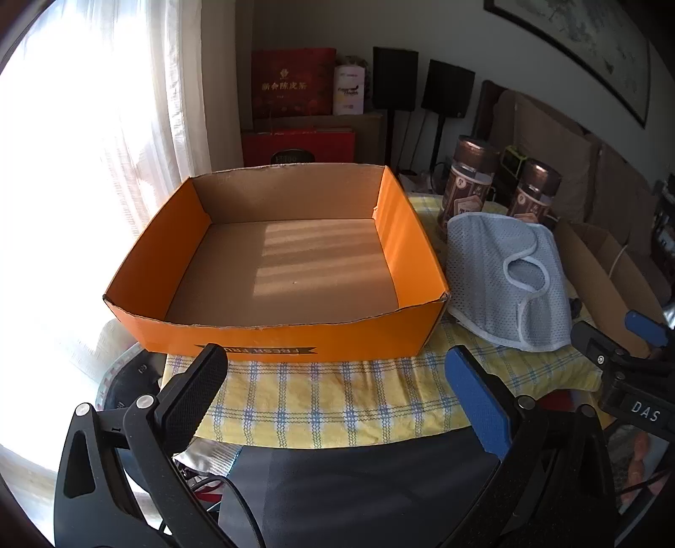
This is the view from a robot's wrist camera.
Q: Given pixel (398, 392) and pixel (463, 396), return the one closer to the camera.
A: Pixel (463, 396)
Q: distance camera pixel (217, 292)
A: 278 mm
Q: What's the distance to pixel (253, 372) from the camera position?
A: 216 mm
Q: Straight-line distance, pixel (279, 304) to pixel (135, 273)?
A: 159 mm
